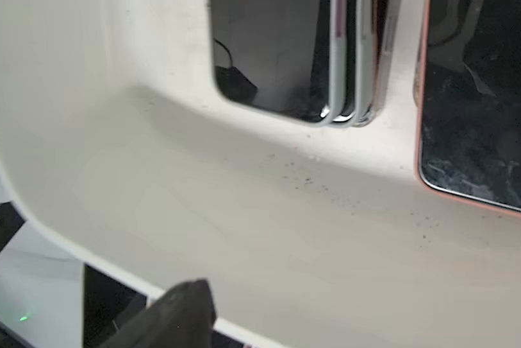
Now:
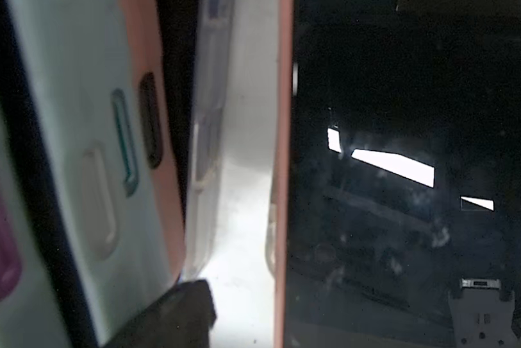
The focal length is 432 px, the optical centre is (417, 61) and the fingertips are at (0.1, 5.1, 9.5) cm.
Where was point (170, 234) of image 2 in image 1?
[373, 70]
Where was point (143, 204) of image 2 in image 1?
[368, 46]
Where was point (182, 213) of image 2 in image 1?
[375, 71]
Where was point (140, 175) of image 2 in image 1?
[368, 33]
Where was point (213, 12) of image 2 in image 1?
out of view
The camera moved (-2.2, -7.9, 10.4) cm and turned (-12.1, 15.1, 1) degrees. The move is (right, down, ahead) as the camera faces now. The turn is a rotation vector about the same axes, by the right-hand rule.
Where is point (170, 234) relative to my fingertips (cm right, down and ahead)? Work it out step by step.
In image 1: (373, 70)
Lens distortion: small
Without the rotation = (373, 70) rotated by (12.1, -15.1, -1) degrees = (249, -23)
Shift in y = -23 − 234 = -257 px
Pixels from centre = -23 − 61 = -84 px
Depth = (focal length × move down − pixels from centre × move ahead) ÷ shift = (432 × (-7.9) − (-84) × 10.4) ÷ (-257) = (-3412.8 − (-873.6)) ÷ (-257) = -2539.2 ÷ (-257) = 9.9 cm
Right of the camera ≈ -5.7 cm
Down from the camera ≈ 3.7 cm
From the fingertips = (right, down, depth) − fingertips = (-5.7, 3.7, 9.9) − (0.1, 5.1, 9.5) = (-5.8, -1.4, 0.4) cm
Between the fingers? no
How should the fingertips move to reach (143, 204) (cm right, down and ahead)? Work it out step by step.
In image 1: (368, 46)
Lens distortion: small
Without the rotation = (368, 46) rotated by (12.1, -15.1, -1) degrees = (241, -50)
Shift in y = -50 − 204 = -254 px
Pixels from centre = -50 − 61 = -111 px
Depth = (focal length × move down − pixels from centre × move ahead) ÷ shift = (432 × (-7.9) − (-111) × 10.4) ÷ (-254) = (-3412.8 − (-1154.4)) ÷ (-254) = -2258.4 ÷ (-254) = 8.9 cm
Right of the camera ≈ -5.6 cm
Down from the camera ≈ 2.7 cm
From the fingertips = (right, down, depth) − fingertips = (-5.6, 2.7, 8.9) − (0.1, 5.1, 9.5) = (-5.7, -2.4, -0.6) cm
Between the fingers? no
